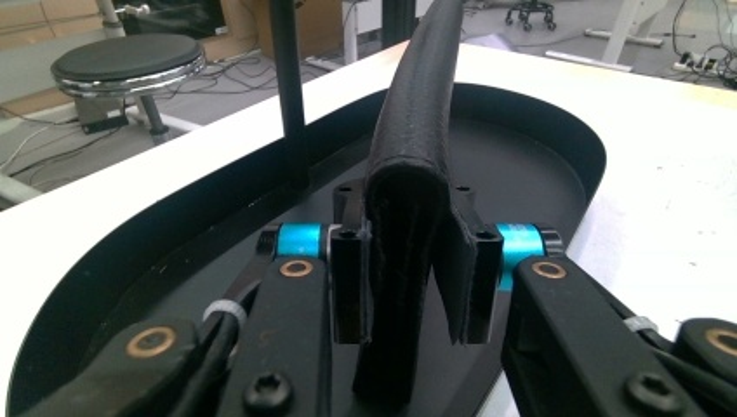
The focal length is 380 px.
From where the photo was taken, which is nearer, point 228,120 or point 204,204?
point 204,204

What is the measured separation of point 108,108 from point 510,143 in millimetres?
1997

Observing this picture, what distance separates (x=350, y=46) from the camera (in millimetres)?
2030

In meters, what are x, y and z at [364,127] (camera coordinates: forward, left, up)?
(0.269, 0.003, 0.057)

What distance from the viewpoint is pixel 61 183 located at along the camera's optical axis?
4.406 ft

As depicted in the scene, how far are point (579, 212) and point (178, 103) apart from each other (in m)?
2.08

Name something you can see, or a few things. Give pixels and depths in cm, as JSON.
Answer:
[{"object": "tray", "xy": [537, 138], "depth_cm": 26.1}, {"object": "wallet", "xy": [409, 174], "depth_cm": 8.1}]

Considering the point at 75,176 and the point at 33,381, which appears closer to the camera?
the point at 33,381

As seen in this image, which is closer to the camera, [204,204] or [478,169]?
[204,204]

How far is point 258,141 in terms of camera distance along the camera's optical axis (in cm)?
31.3

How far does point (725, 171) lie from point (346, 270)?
284 mm

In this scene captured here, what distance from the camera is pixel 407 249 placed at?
3.49 inches

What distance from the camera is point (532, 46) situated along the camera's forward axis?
254.4 centimetres

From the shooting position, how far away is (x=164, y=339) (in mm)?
56

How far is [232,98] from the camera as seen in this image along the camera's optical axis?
194.1 cm

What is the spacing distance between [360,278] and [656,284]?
0.16 m

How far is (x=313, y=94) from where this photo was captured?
36.0 cm

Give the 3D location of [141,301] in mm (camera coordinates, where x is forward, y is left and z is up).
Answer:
(162, 98, -40)
